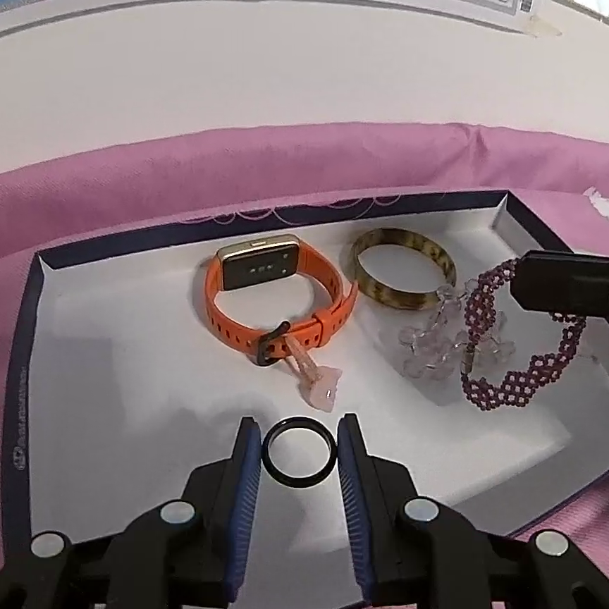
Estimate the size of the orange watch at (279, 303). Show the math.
Actual span ≈ 6.7 cm
Edge pixels: (219, 250), (324, 344)
Span in pixels = √((324 − 219)² + (344 − 250)²) = 141 px
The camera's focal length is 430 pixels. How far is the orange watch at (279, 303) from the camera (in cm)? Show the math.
Distance = focal length × actual span ÷ span in pixels = 430 × 6.7 ÷ 141 = 20.4 cm
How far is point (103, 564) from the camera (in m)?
0.067
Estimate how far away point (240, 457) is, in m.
0.100
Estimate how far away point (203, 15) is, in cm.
21.3
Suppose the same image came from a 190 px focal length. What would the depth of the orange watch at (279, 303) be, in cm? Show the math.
Distance = focal length × actual span ÷ span in pixels = 190 × 6.7 ÷ 141 = 9.0 cm
